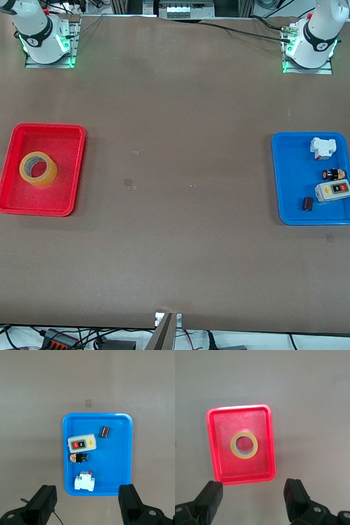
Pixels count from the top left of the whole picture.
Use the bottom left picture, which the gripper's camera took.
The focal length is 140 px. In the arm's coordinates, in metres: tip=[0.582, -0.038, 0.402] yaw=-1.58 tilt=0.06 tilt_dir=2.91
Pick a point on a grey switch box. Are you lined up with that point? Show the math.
Grey switch box: pixel (82, 443)
Going straight down, the gripper lands at: (95, 441)
Error right in the picture ~ -0.048 m
Error up in the picture ~ -0.005 m
Picture right, in the arm's axes = (cos(yaw), sin(yaw)) = (cos(-1.58), sin(-1.58)) = (-0.009, -1.000)
Picture up, in the arm's axes = (-sin(yaw), cos(yaw)) = (1.000, -0.009)
Move = error right * picture right + error up * picture up = -0.048 * (-0.009, -1.000) + (-0.005) * (1.000, -0.009) = (-0.005, 0.048) m
New position = tip + move = (0.582, -0.038) + (-0.005, 0.048) = (0.577, 0.010) m
Length of the move = sqrt((-0.005)**2 + 0.048**2) = 0.048 m
Lined up (within 0.02 m)? 0.048 >= 0.02, so no
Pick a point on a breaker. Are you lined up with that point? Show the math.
Breaker: pixel (85, 481)
Going straight down, the gripper lands at: (95, 441)
Error right in the picture ~ -0.045 m
Error up in the picture ~ -0.160 m
Picture right, in the arm's axes = (cos(yaw), sin(yaw)) = (cos(-1.58), sin(-1.58)) = (-0.009, -1.000)
Picture up, in the arm's axes = (-sin(yaw), cos(yaw)) = (1.000, -0.009)
Move = error right * picture right + error up * picture up = -0.045 * (-0.009, -1.000) + (-0.160) * (1.000, -0.009) = (-0.160, 0.046) m
New position = tip + move = (0.582, -0.038) + (-0.160, 0.046) = (0.422, 0.008) m
Length of the move = sqrt((-0.160)**2 + 0.046**2) = 0.166 m
Lined up (within 0.02 m)? 0.166 >= 0.02, so no
